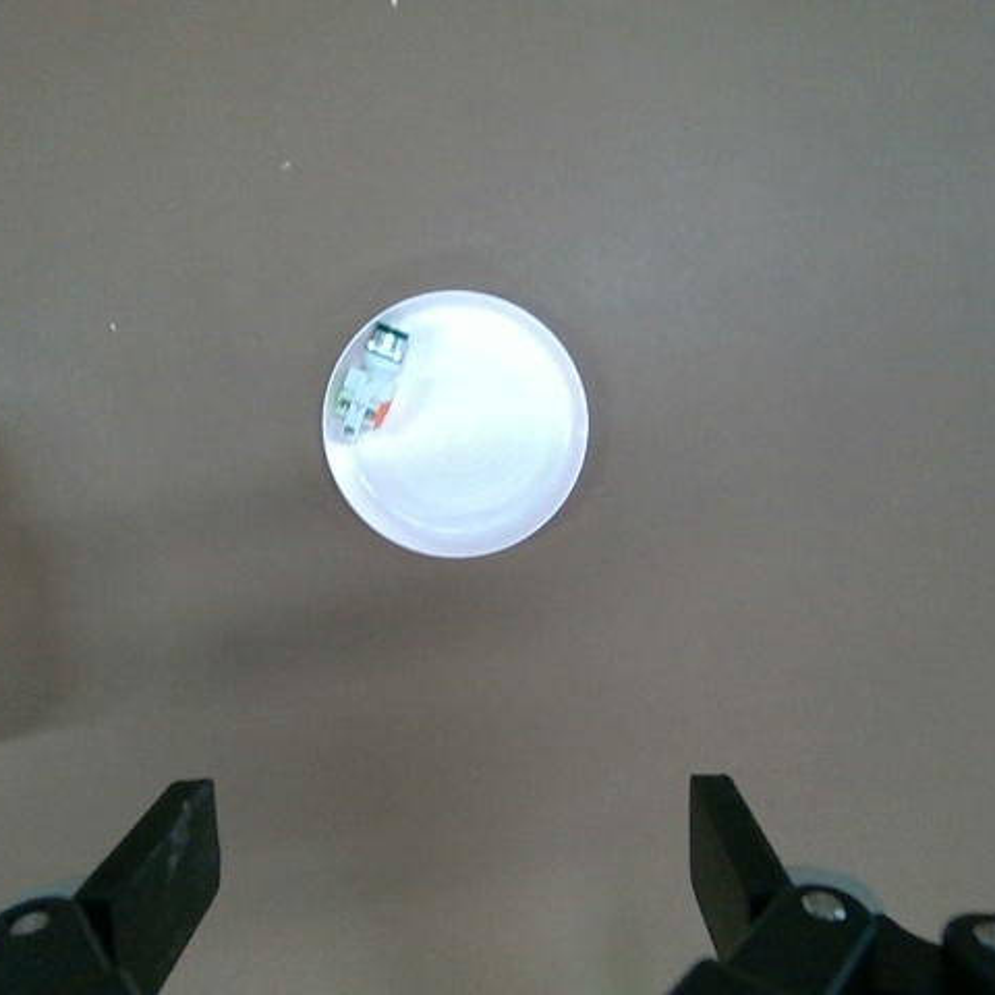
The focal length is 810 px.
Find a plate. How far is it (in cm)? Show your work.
Pixel: (471, 461)
Edge pixels: (322, 423), (587, 423)
Apparent span = 587 - 322 = 265 px
Physical span ~ 18.6 cm
Depth = focal length * physical span / apparent span = 810 * 18.6 / 265 = 56.9 cm
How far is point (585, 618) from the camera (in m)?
0.600
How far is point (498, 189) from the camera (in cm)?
54.9
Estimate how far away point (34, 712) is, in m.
0.616
